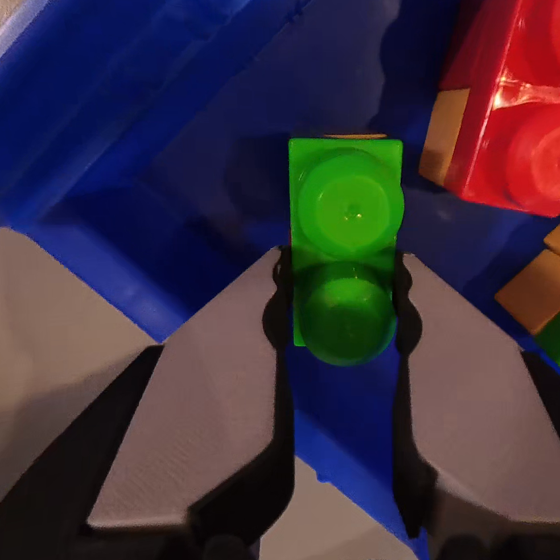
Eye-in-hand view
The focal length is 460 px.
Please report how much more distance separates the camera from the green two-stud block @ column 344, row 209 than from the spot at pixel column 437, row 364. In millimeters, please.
27 mm

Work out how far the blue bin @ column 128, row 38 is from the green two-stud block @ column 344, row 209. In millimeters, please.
57 mm

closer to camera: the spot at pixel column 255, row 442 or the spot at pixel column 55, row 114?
the spot at pixel column 255, row 442

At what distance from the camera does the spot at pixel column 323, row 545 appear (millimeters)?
255 mm

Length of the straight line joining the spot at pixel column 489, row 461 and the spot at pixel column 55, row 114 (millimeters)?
108 mm

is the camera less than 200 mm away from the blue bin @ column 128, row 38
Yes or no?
yes

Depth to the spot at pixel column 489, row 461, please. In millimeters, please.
66 mm

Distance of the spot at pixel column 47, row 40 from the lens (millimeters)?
84 mm

